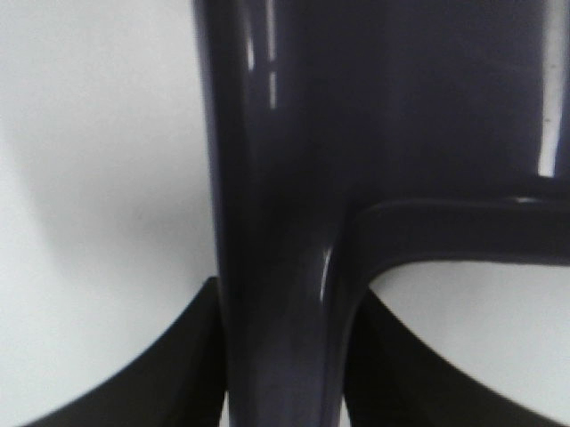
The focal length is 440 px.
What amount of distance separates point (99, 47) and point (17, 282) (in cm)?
7.3

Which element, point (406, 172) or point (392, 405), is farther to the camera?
point (406, 172)

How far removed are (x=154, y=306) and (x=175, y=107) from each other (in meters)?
0.06

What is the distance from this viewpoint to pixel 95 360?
13.7 cm

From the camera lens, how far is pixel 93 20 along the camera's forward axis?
9.4 centimetres

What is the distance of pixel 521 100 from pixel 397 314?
0.06 m

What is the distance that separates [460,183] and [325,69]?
0.04 meters

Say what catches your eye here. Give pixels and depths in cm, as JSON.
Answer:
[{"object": "dustpan handle", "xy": [277, 294], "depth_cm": 11.4}]

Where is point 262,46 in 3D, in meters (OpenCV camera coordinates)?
(-0.004, -0.031, 0.092)

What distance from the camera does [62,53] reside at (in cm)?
9.8

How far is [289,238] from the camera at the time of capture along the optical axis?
0.11m

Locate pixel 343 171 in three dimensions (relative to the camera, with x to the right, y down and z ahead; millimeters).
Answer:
(14, -5, 102)

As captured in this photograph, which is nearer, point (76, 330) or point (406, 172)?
point (406, 172)

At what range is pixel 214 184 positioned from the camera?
10.6 centimetres

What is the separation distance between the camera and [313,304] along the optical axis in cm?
11.4

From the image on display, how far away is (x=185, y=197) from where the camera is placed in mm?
110

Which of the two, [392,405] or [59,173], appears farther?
[59,173]

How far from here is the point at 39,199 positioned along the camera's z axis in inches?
4.49
